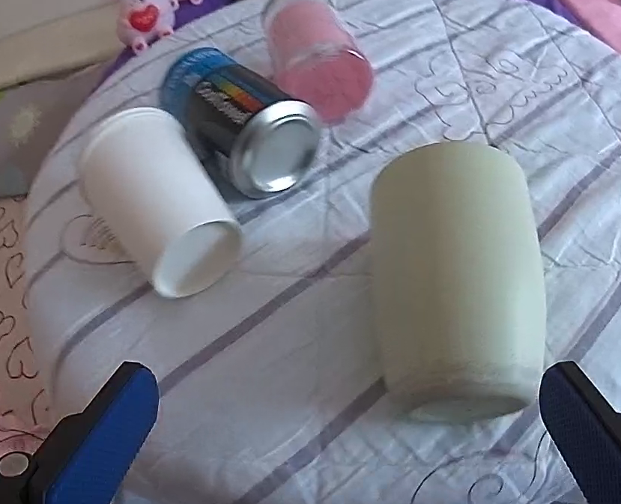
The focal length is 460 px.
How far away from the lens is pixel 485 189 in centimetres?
17.8

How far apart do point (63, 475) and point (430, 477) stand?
156 millimetres

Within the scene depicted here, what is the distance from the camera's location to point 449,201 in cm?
17.6

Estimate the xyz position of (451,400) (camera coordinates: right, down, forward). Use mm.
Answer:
(50, 54, 155)

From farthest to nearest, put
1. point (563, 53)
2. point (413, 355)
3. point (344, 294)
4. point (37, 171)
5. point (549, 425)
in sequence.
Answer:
point (37, 171), point (563, 53), point (344, 294), point (413, 355), point (549, 425)

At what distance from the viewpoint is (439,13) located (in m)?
0.430

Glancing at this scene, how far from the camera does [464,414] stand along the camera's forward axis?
0.560 ft

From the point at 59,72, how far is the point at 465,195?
50.71 inches

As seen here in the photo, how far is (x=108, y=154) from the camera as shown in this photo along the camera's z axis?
231mm

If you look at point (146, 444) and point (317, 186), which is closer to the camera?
point (146, 444)

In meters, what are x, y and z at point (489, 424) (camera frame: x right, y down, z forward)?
(0.078, 0.077, 0.183)

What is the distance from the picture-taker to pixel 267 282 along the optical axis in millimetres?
245

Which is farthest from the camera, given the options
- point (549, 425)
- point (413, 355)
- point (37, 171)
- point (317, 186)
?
point (37, 171)

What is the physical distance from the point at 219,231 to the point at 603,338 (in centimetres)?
20.1

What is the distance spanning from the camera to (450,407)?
16.2 cm

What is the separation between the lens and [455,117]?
314mm

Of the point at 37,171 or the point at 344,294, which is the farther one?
the point at 37,171

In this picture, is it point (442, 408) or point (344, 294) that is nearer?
point (442, 408)

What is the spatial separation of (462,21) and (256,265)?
1.133 feet

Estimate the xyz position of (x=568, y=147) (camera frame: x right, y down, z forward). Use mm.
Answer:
(180, -72, 281)

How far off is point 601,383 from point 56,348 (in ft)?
0.966

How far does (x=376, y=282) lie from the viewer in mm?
190

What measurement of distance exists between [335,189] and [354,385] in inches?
5.01
